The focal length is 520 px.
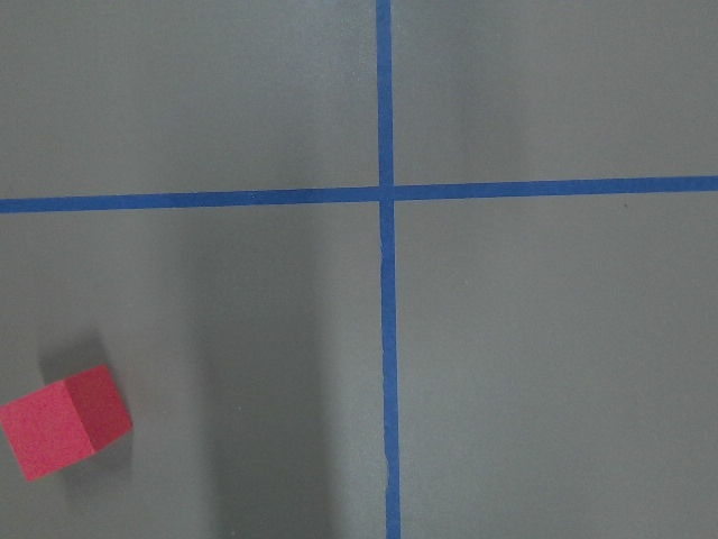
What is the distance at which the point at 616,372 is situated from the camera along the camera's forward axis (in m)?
0.352

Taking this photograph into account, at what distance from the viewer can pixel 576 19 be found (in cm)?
34.6

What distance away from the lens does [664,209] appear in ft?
1.139

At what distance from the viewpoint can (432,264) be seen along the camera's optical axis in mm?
356

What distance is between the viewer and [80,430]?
319 millimetres

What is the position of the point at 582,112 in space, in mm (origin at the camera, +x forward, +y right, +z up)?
(348, 150, 104)

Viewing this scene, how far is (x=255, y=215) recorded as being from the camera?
361mm

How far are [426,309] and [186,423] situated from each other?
0.619 feet

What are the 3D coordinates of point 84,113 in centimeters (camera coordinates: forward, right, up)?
(36.5, -19.4, 10.9)

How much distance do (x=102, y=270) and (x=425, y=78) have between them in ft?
0.863

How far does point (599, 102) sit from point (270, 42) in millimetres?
227

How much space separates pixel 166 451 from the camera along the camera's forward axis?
0.370m

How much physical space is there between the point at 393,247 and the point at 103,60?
0.795ft

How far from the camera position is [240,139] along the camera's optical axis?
360mm

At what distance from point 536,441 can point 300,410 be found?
0.165 m

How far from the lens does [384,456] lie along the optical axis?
14.25 inches

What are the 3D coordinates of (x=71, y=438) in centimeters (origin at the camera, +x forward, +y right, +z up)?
(31.9, -17.8, -10.6)

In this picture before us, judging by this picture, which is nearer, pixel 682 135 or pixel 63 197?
pixel 682 135

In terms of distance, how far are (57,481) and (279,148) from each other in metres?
0.289
